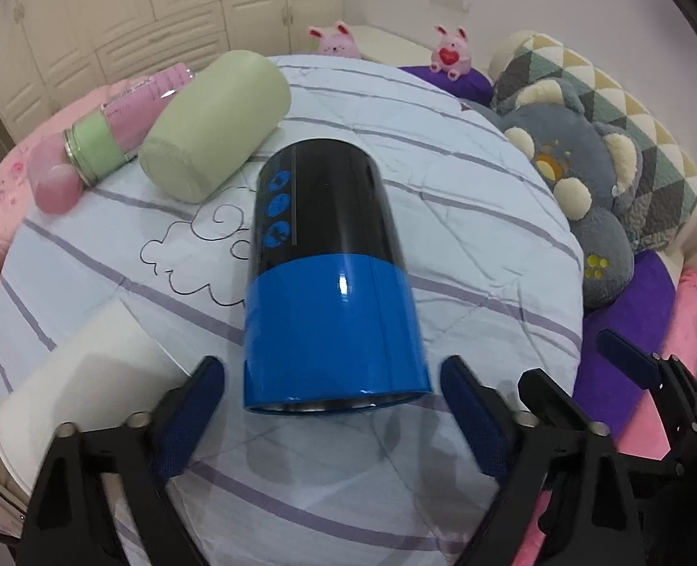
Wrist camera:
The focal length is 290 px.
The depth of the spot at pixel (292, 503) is 3.7 inches.
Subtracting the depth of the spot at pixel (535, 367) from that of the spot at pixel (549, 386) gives -1.3 inches.
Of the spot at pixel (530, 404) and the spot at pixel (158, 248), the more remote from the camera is the spot at pixel (158, 248).
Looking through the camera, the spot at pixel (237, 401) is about 4.6 inches away.
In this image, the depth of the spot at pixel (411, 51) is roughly 38.5 inches.
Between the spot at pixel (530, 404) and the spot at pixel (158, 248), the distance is 8.8 inches.
